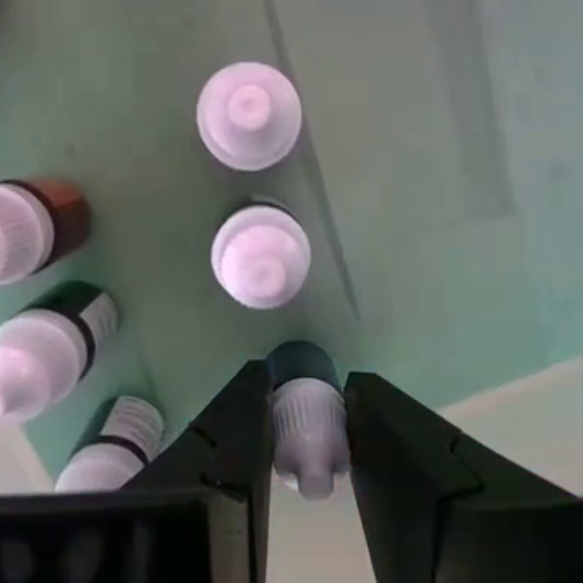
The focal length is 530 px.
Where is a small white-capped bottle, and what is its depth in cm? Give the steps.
Pixel: (33, 361)
Opposite edges: (13, 318), (67, 395)
Size in the image = sqrt((67 - 13)**2 + (395 - 318)**2) = 94 px
True size ~ 1.7 cm
Depth = focal length * true size / size in the image = 530 * 1.7 / 94 = 9.6 cm
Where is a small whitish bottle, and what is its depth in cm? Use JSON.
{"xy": [311, 459], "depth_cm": 9.1}
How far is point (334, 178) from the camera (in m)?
0.123
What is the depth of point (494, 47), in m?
0.118
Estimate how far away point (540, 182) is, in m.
0.126
